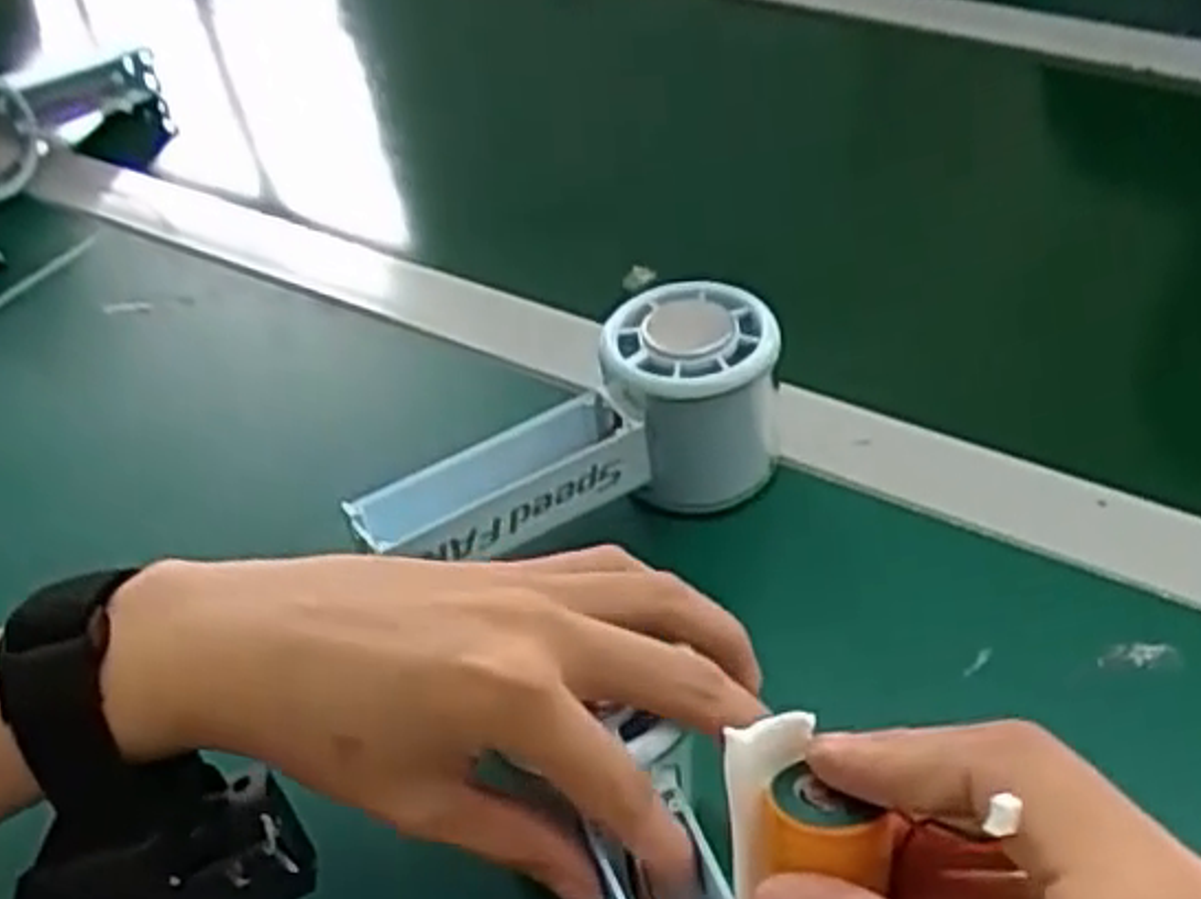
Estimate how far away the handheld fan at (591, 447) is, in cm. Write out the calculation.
Edge pixels: (344, 507), (774, 419)
True span ≈ 14.7 cm
Span in the image = √((774 − 344)² + (507 − 419)²) = 439 px
Focal length ≈ 1290 px
Distance from the camera = focal length × true span ÷ span in the image = 1290 × 14.7 ÷ 439 = 43.2 cm
